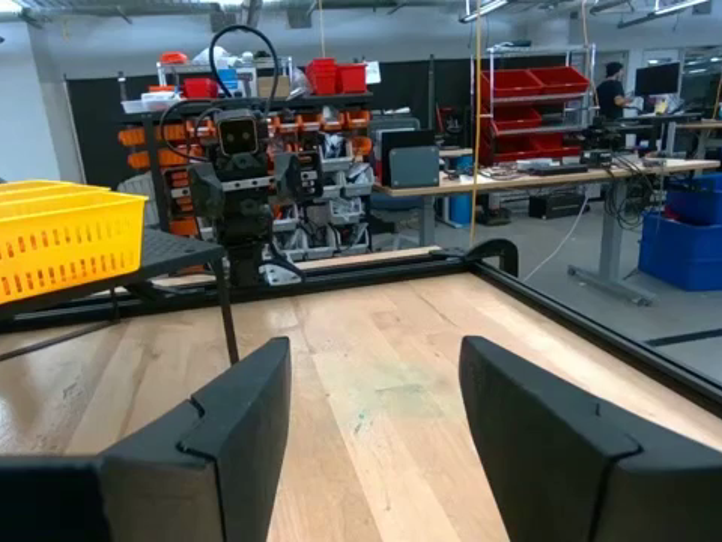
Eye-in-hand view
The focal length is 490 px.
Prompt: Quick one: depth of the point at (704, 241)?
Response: About 2.818 m.

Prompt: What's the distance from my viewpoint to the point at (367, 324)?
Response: Depth: 0.627 m.

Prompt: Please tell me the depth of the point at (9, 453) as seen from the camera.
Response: That's 0.393 m.

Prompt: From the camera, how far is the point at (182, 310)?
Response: Estimated at 0.715 m.

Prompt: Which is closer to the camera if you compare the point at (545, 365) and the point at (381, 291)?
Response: The point at (545, 365) is closest.

